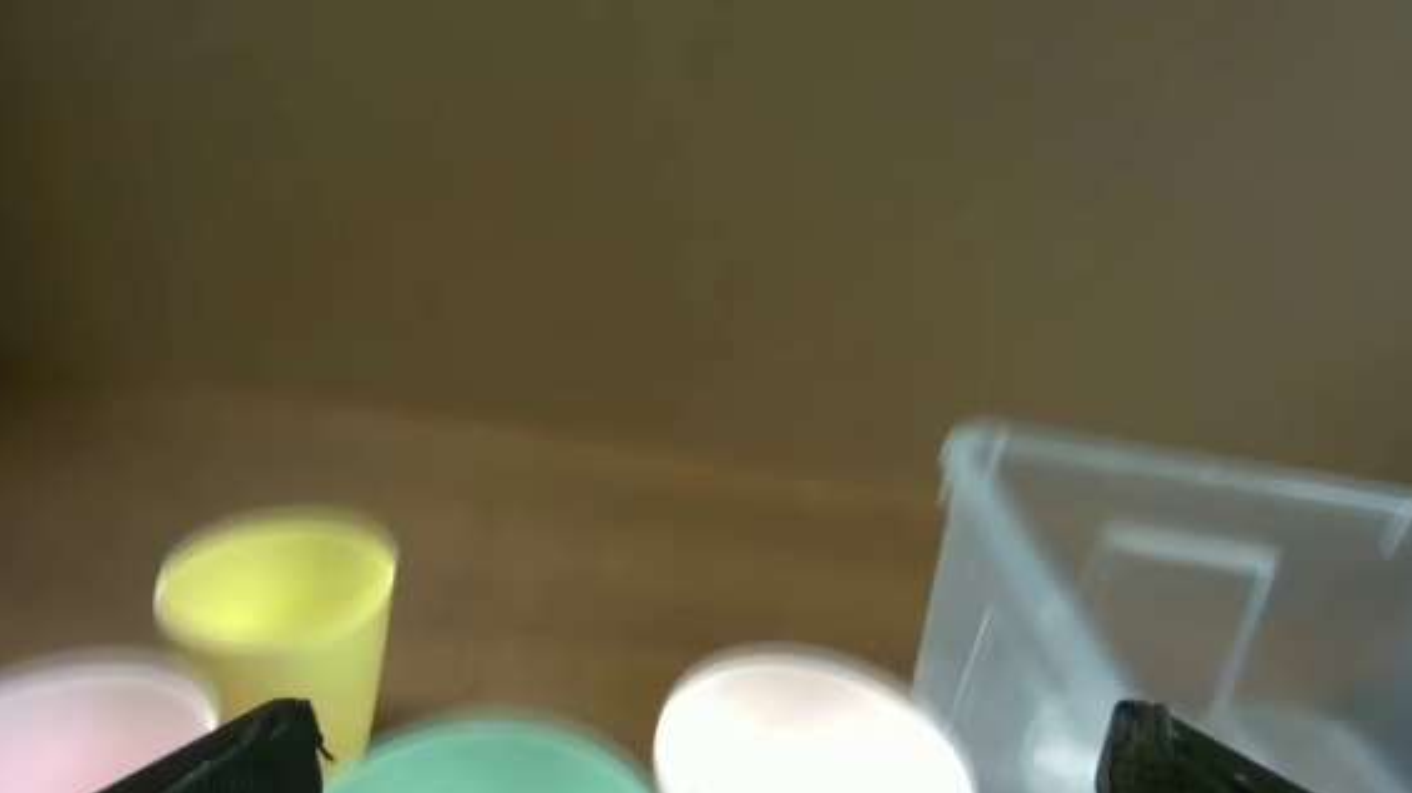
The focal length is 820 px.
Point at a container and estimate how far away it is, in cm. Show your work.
Position in the image: (817, 789)
Edges: (657, 772), (967, 772)
Size in the image = 967 − 657 = 310 px
True size ≈ 11.9 cm
Distance = focal length × true size ÷ size in the image = 820 × 11.9 ÷ 310 = 31.5 cm
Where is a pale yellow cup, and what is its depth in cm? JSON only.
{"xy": [271, 609], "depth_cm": 32.3}
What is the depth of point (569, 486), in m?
0.56
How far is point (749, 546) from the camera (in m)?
0.53
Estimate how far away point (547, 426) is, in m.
0.64
